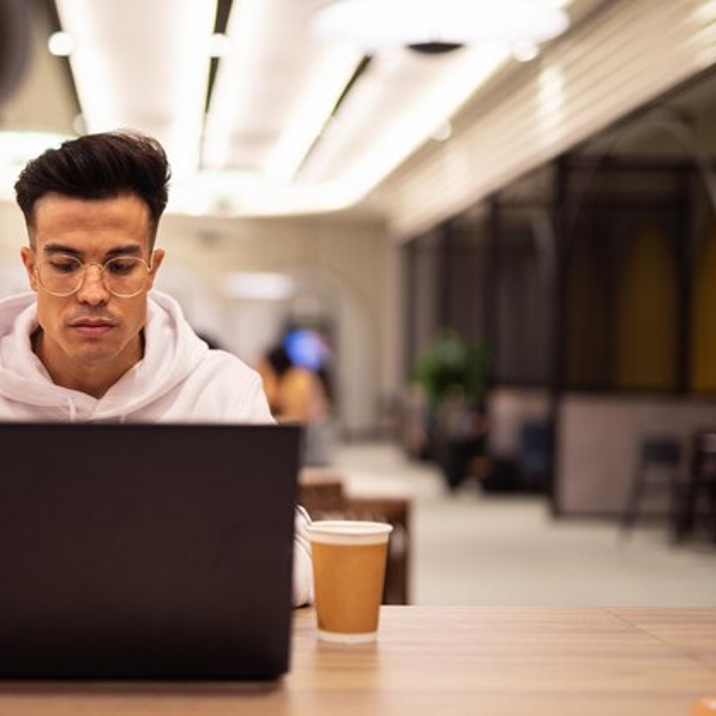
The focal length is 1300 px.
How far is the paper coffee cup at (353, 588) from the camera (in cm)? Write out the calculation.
Endpoints: (348, 520), (348, 642)
Physical size ≈ 15.8 cm
Size in the image = 642 - 520 = 122 px
Distance from the camera = focal length × physical size / size in the image = 1300 × 15.8 / 122 = 168.4 cm
